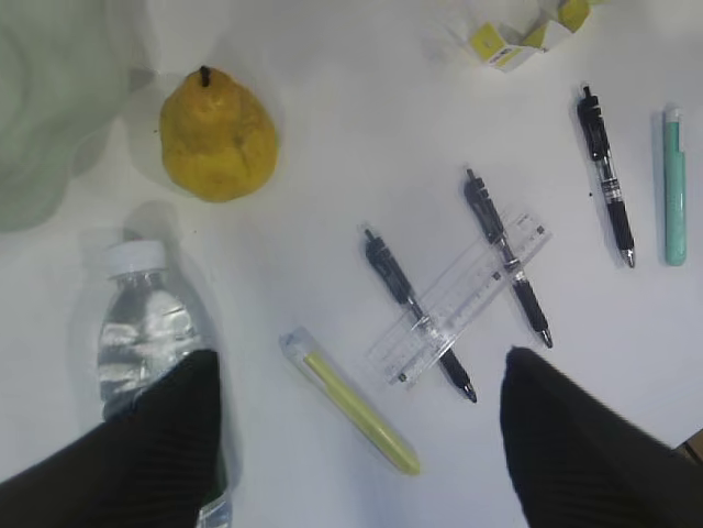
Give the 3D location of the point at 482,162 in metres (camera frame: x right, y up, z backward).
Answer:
(0.098, 0.063, -0.406)

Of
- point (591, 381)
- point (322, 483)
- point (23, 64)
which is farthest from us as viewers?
point (591, 381)

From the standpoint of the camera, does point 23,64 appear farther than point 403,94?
No

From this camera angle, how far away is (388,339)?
381 millimetres

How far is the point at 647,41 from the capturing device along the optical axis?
44.7 cm

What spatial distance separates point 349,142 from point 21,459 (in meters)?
0.284

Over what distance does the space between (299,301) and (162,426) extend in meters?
0.280

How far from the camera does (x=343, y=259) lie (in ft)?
1.234

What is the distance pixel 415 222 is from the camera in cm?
39.1

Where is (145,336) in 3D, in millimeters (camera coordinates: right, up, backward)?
(-113, -49, -298)

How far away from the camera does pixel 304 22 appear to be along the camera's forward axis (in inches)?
14.85

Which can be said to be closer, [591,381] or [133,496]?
[133,496]

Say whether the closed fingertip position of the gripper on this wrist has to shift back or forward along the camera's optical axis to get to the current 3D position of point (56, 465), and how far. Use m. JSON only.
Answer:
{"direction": "back", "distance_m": 0.046}

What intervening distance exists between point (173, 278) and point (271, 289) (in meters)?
0.063

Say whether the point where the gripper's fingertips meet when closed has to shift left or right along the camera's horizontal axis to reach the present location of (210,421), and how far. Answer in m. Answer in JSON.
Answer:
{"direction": "left", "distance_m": 0.031}

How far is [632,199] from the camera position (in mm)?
438

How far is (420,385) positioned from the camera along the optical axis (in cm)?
38.6

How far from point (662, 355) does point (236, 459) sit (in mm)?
341

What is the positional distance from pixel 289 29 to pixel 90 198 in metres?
0.173

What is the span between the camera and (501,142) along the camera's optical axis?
1.348ft

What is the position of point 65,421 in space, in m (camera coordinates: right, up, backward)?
(-0.172, -0.106, -0.328)

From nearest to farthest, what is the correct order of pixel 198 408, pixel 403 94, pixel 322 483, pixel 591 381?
pixel 198 408
pixel 322 483
pixel 403 94
pixel 591 381

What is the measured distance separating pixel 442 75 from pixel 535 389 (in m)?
0.339

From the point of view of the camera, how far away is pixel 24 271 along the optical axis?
0.326 meters

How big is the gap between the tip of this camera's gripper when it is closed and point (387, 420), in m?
0.274

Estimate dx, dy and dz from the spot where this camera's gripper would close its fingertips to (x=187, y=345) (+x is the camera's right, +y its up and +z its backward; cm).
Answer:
(-9.9, -2.7, -19.7)

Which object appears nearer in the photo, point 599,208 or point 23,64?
point 23,64
